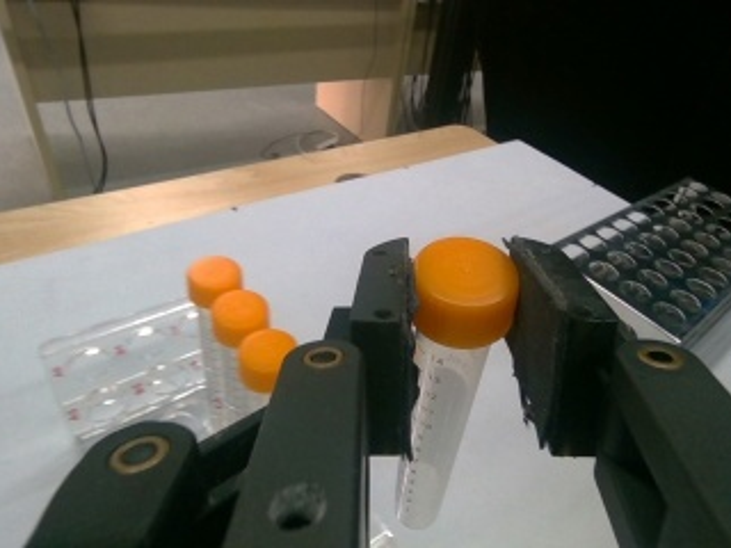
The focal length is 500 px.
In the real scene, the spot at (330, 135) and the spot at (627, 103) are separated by 136.1 cm, point to point.
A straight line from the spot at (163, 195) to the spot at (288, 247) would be 15.9 cm long.
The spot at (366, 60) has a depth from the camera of 174.2 cm.
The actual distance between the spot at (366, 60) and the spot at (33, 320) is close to 162.7 cm.
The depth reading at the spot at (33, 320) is 33.1 cm.
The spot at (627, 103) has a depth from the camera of 108.7 cm.
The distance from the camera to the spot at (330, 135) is 220.1 cm.
